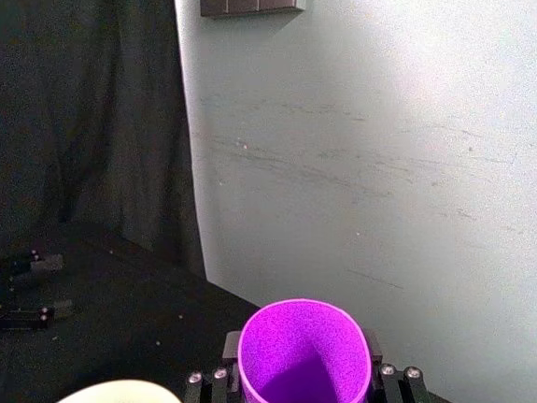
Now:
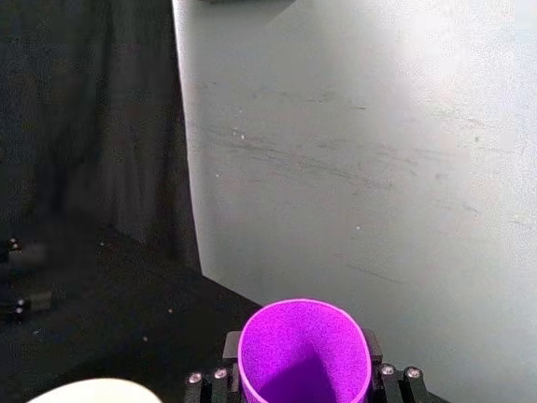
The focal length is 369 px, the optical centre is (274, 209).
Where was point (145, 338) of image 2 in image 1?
[157, 342]
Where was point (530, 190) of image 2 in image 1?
[522, 197]
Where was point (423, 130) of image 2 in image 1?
[419, 140]
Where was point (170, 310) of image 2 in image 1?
[179, 316]
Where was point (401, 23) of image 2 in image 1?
[396, 39]
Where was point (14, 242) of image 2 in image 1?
[35, 253]
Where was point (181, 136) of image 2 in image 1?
[186, 146]
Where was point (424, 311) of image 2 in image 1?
[423, 315]
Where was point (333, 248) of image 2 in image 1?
[334, 254]
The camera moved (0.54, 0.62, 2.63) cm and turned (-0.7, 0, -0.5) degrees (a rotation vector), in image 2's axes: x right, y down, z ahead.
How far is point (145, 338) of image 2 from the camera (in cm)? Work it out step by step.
In image 1: (157, 342)
Lens distortion: small
With the camera's turn undone = (157, 342) rotated by (0.7, 0, 0.5) degrees = (156, 336)
Parallax in x = 156 - 145 = 11 px
Pixels from centre = 156 - 274 = -118 px
Depth = (focal length × move right - pixels from centre × move ahead) / parallax = (369 × 0.54 - (-118) × 2.63) / 11 = (199.26 - (-310.34)) / 11 = 509.6 / 11 = 46.3 cm
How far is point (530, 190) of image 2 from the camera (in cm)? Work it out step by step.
In image 1: (522, 197)
Lens distortion: small
With the camera's turn undone = (522, 197) rotated by (0.7, 0, 0.5) degrees = (522, 195)
Parallax in x = 522 - 530 = -8 px, too small to triangulate
Estimated depth ≈ 55.2 cm
